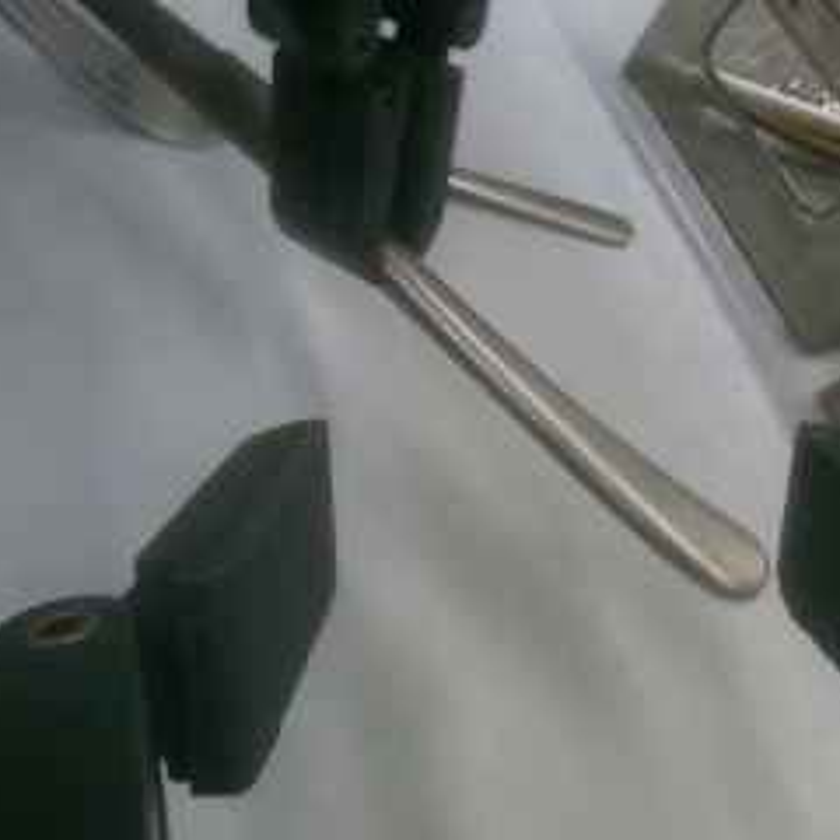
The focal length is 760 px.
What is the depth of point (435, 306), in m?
0.152
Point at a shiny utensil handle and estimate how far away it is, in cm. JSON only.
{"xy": [621, 484], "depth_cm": 14.7}
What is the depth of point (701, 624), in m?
0.196
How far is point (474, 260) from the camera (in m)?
0.226
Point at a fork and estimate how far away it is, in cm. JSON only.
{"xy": [99, 68], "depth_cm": 19.6}
